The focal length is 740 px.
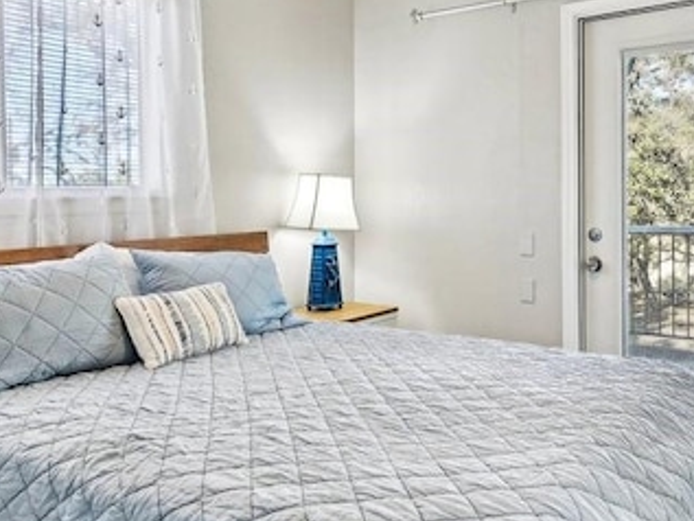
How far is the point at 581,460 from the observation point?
1.47 m

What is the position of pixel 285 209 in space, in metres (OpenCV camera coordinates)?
(-0.31, -0.27, 3.87)

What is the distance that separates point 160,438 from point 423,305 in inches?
98.0

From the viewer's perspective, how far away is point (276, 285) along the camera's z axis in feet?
10.1

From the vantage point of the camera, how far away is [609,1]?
10.6ft

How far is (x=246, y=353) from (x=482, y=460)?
1260 mm

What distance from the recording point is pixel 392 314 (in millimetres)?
3917

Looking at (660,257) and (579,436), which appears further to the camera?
(660,257)

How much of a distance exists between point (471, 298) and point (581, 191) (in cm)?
81

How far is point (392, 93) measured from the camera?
408 centimetres

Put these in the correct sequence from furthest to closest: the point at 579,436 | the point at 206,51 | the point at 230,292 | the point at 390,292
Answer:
1. the point at 390,292
2. the point at 206,51
3. the point at 230,292
4. the point at 579,436

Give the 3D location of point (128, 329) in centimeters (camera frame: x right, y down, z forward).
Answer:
(-70, 22, 250)

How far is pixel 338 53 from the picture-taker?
13.6 feet

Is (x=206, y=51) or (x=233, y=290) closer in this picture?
(x=233, y=290)

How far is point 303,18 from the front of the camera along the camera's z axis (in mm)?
3911

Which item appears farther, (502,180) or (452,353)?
(502,180)

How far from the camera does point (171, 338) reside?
98.9 inches

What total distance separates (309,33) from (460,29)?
32.1 inches

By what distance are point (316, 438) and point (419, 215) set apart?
2486 millimetres

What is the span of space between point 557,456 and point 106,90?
228 centimetres

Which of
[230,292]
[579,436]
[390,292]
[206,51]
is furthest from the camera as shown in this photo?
[390,292]

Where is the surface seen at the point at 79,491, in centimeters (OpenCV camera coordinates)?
(-52, 45, 157)

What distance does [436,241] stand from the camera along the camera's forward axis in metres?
3.98
